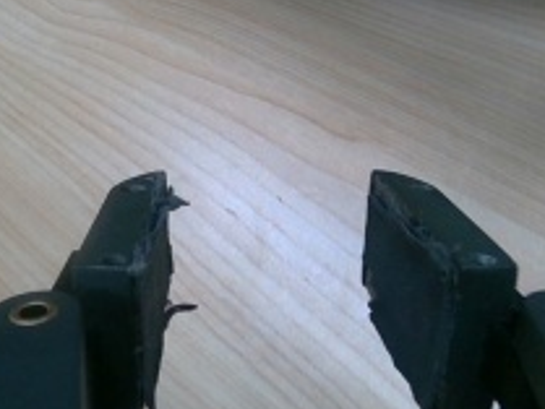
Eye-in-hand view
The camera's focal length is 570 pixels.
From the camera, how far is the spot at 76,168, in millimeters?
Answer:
222 millimeters
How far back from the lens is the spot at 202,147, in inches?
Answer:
8.5 inches
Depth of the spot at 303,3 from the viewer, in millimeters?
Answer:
242 millimeters
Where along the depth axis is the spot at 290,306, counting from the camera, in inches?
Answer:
7.0 inches
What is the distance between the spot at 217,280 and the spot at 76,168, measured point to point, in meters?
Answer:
0.080 meters
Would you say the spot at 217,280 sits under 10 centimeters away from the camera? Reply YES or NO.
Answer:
NO
